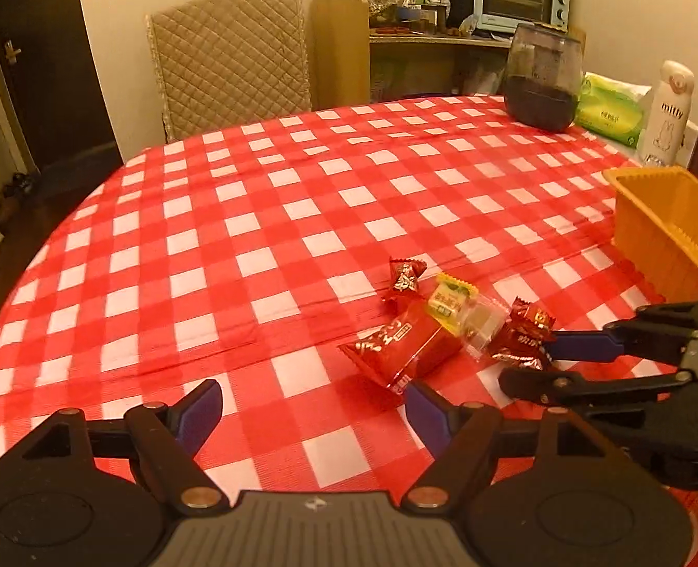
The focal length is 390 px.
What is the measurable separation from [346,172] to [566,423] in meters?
0.34

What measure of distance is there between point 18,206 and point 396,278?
2.69 metres

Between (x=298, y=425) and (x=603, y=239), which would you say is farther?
(x=603, y=239)

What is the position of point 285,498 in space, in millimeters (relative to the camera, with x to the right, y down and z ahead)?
(-10, 37, 59)

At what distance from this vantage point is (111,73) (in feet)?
3.06

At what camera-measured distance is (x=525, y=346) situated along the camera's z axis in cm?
21.8

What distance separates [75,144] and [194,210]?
9.208 ft

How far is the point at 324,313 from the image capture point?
252mm

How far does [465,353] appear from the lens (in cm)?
23.1

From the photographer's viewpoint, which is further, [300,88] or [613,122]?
[300,88]

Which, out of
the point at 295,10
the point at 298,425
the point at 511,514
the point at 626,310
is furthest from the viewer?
the point at 295,10

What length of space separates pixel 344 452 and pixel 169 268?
0.654ft

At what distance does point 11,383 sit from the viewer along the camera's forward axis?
19.2 centimetres

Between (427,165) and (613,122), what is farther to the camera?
(613,122)

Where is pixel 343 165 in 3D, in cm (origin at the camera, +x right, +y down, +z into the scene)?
(-0.5, -12.5, 39.7)

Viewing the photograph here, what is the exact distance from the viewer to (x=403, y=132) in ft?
1.56

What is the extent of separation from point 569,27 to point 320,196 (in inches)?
55.83

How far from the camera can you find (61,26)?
160.9 centimetres

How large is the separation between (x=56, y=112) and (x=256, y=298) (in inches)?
115.67

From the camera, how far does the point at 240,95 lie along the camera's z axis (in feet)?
3.14

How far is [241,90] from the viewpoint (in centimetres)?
94.8

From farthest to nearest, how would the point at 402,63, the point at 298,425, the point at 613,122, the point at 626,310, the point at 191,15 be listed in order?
the point at 402,63
the point at 191,15
the point at 613,122
the point at 626,310
the point at 298,425

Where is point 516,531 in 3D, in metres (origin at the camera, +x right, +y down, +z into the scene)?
(0.028, 0.039, 0.048)
